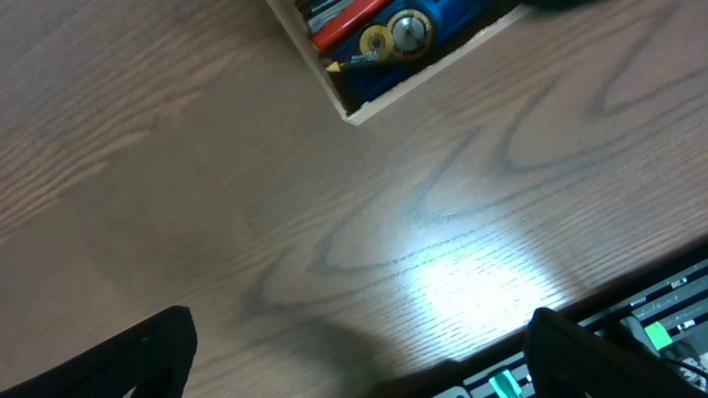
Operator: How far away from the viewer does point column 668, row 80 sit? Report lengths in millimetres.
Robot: 318
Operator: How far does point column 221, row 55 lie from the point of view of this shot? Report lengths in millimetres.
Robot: 360
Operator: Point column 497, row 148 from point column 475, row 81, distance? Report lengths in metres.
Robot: 0.067
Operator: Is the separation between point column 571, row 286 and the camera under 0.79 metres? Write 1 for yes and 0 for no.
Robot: 1
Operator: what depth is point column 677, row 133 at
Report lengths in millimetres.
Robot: 324
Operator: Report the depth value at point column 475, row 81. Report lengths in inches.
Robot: 13.3
